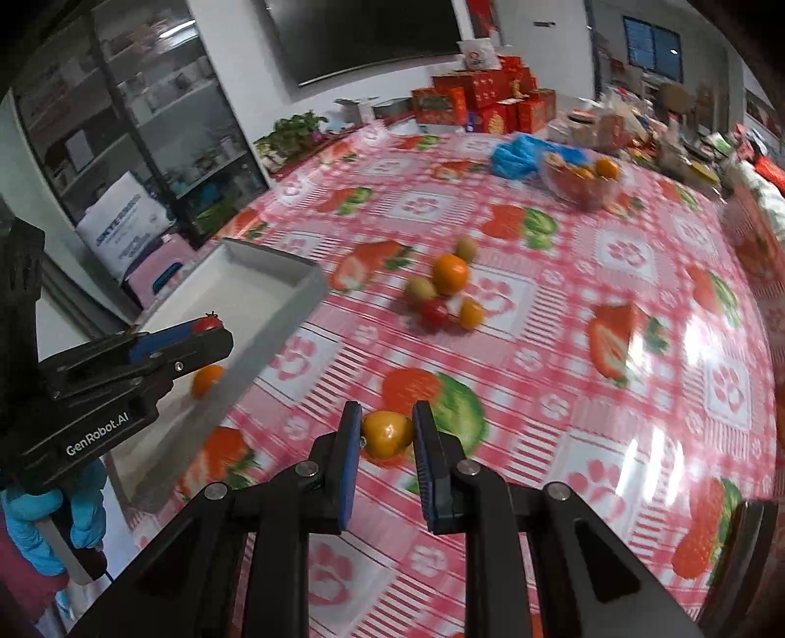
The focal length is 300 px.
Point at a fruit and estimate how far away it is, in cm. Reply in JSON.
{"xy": [451, 271], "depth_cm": 23.6}
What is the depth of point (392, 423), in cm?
11.0
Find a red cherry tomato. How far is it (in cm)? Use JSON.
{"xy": [434, 317], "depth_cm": 22.7}
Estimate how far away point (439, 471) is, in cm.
7.3
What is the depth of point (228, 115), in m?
1.021
